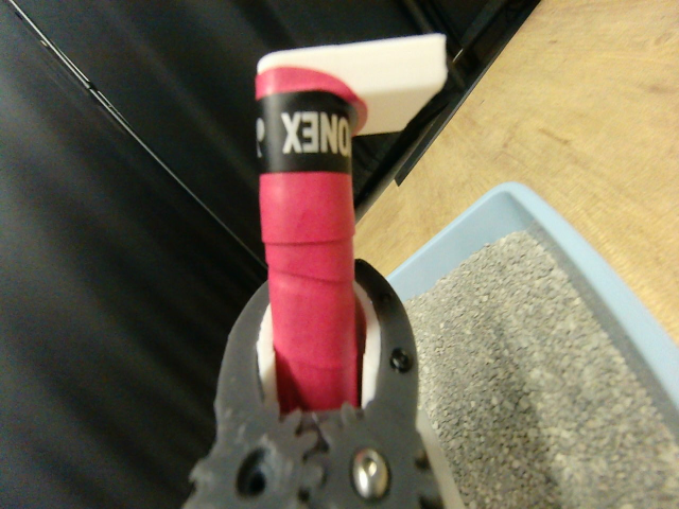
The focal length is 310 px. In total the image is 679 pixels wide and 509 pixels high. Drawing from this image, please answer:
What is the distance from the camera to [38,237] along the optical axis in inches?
22.88

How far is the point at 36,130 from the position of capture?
0.587 meters

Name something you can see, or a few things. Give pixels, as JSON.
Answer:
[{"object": "red handle", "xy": [307, 233]}]

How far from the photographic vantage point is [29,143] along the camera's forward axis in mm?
588
